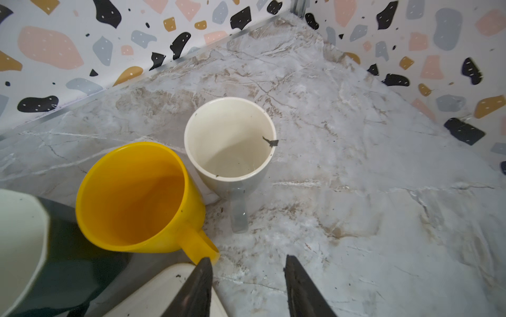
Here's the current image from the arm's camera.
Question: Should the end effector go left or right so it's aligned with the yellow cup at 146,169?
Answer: left

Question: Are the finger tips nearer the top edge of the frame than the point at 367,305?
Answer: yes

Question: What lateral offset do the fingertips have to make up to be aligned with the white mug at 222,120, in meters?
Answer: 0.027 meters to the left

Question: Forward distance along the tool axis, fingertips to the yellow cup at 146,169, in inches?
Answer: 3.8 inches

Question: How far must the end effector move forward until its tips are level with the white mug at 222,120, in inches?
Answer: 5.0 inches

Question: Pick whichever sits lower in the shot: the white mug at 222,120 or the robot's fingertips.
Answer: the robot's fingertips

